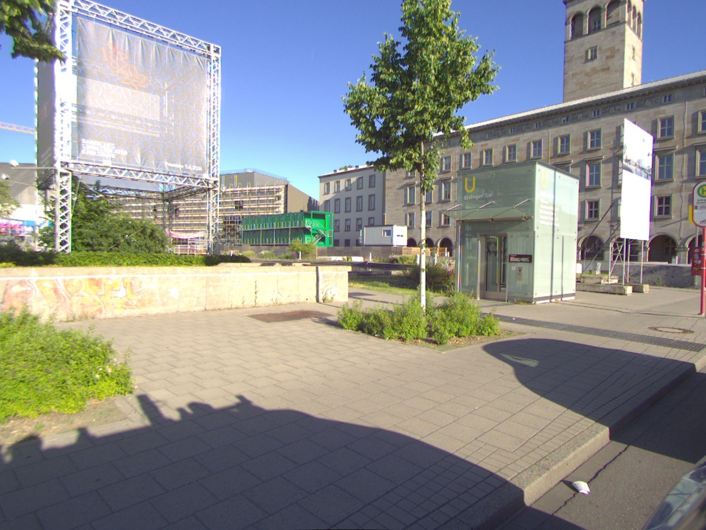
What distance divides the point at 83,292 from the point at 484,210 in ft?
36.7

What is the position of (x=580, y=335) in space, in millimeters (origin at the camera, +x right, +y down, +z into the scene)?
(4093, 1228, 7992)

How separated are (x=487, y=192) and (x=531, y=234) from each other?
196cm

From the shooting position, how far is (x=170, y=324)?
24.7 ft

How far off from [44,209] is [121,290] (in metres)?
11.9

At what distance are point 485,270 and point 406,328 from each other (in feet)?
28.1

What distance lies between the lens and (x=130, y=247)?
47.7 ft

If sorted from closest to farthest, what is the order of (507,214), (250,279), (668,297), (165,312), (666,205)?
(165,312), (250,279), (507,214), (668,297), (666,205)

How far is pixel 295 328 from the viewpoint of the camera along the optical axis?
7.57m

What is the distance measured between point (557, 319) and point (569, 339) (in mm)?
2396

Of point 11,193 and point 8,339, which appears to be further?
point 11,193

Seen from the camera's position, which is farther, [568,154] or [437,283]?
[568,154]

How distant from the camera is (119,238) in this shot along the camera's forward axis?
14.5 m

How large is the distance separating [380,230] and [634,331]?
5642 centimetres

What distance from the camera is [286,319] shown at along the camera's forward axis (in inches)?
338

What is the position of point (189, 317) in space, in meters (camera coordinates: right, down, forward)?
(-3.13, 0.97, 8.37)

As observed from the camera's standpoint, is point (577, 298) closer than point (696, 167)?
Yes

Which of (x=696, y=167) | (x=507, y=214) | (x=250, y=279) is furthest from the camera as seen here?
(x=696, y=167)

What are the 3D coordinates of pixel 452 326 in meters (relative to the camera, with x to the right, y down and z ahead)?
(1.70, 1.02, 7.54)

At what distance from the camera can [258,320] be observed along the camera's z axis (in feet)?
27.1

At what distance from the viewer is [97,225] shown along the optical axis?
48.7 feet

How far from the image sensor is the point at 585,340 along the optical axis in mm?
7575

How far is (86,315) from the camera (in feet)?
25.8
